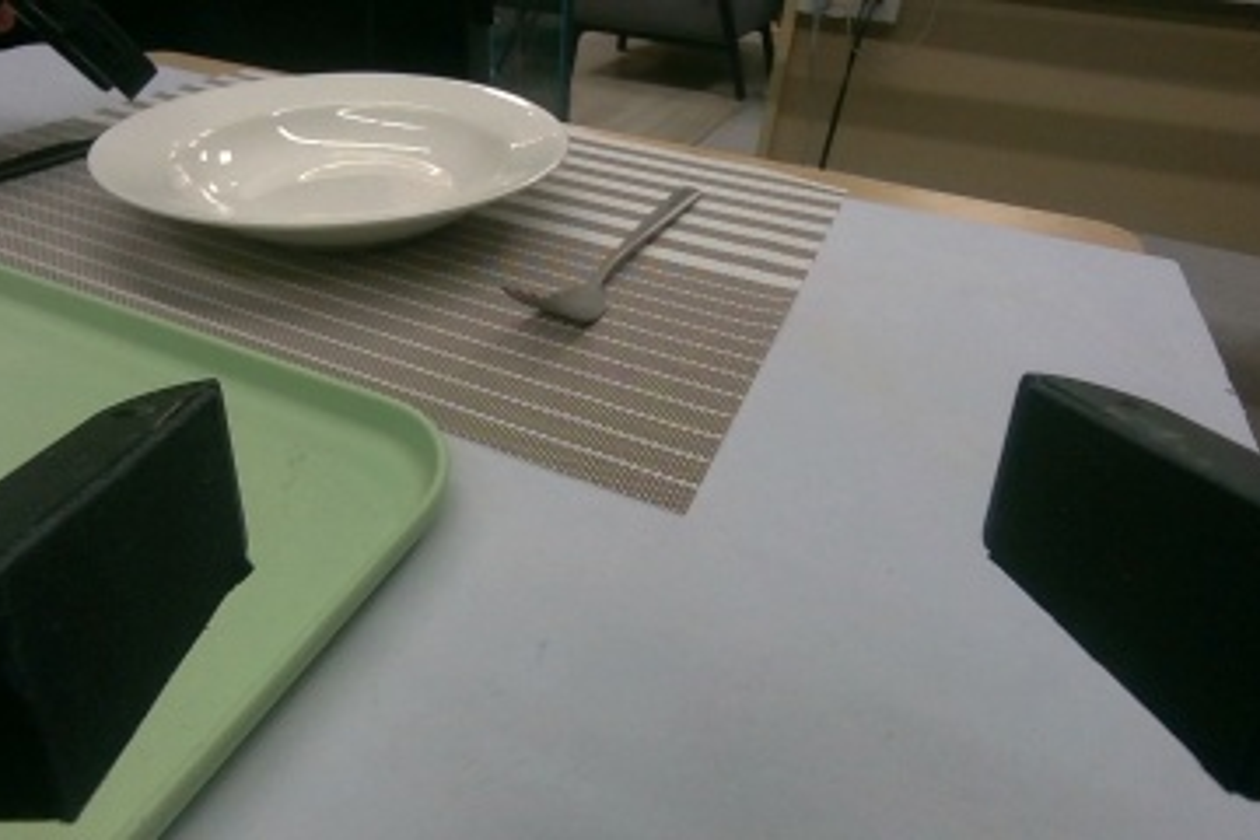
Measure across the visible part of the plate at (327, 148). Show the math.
Physical size ≈ 20.3 cm
Opposite edges: (85, 159), (561, 159)
Apparent size = 561 - 85 = 476 px
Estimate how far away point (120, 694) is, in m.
0.069
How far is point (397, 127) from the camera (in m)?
0.418
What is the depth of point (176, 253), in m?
0.329
